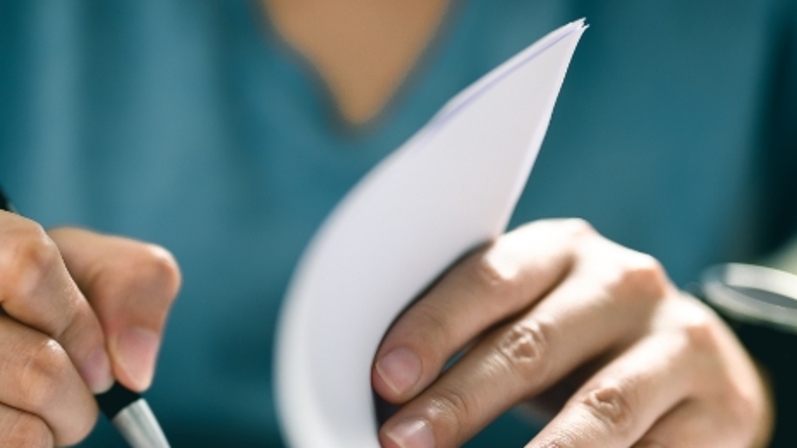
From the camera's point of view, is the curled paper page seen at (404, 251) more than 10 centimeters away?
Yes
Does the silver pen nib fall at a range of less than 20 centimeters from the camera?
No
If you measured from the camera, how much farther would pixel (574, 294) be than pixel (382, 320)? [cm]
5.6 centimeters
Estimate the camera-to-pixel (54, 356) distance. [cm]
36.7 centimeters
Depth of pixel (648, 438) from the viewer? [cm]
41.1 centimeters
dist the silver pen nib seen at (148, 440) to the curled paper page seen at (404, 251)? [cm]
9.9 centimeters
